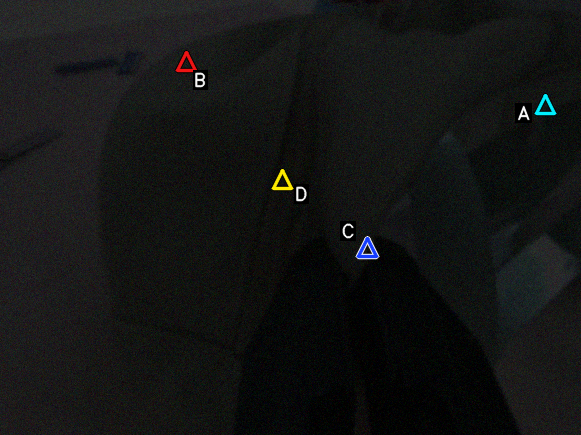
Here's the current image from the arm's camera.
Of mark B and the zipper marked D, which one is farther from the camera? mark B
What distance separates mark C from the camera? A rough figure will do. 8cm
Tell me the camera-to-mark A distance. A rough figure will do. 14cm
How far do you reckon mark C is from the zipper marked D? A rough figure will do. 3cm
